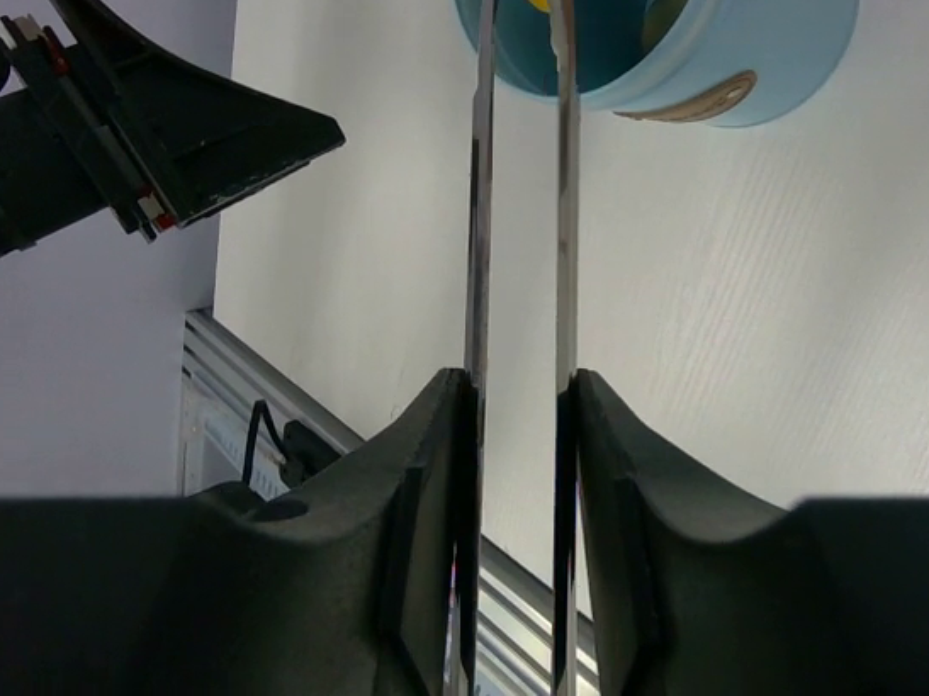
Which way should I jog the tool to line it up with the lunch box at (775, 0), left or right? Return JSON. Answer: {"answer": "right"}
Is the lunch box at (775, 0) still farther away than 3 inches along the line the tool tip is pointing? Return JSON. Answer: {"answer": true}
